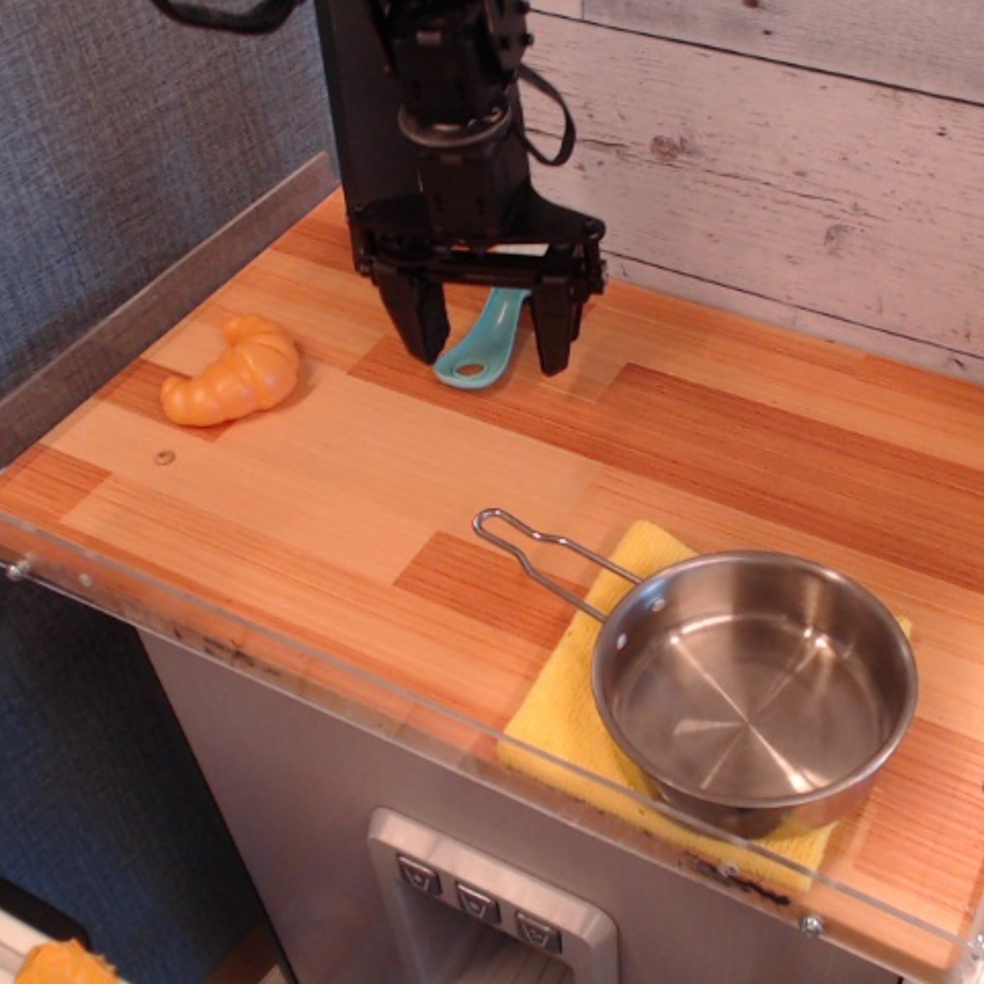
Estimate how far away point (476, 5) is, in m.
0.43
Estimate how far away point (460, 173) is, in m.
0.45
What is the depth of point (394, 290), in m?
0.50
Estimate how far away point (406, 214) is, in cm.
48.5
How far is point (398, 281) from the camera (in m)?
0.49
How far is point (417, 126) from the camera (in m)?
0.44
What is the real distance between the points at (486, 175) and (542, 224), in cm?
3.3
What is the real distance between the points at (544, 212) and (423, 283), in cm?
6.7
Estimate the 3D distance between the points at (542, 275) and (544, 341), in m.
0.03
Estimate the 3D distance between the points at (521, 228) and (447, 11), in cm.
8.3
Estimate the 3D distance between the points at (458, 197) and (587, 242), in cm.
5.2
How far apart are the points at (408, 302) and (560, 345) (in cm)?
6.3
